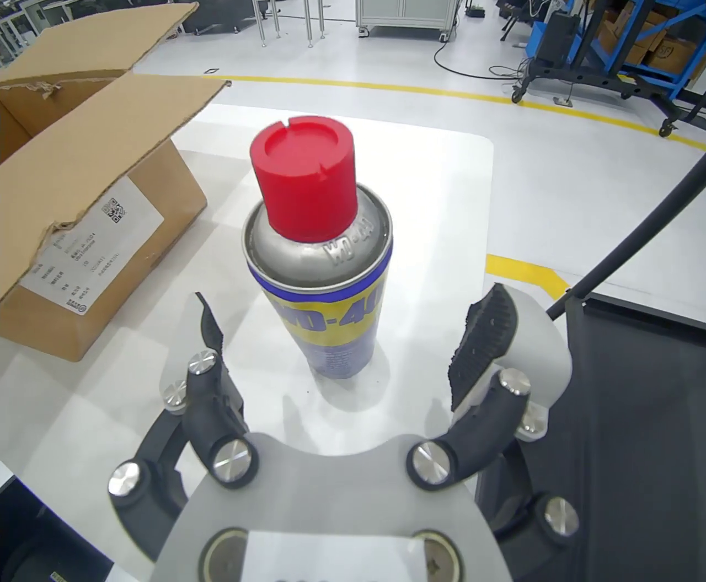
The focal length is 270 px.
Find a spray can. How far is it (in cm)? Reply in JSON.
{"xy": [317, 239], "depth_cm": 9.3}
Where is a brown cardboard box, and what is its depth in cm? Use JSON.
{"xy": [99, 193], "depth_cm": 13.1}
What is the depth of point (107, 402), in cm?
23.3
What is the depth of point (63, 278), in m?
0.221
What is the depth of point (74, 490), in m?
0.196
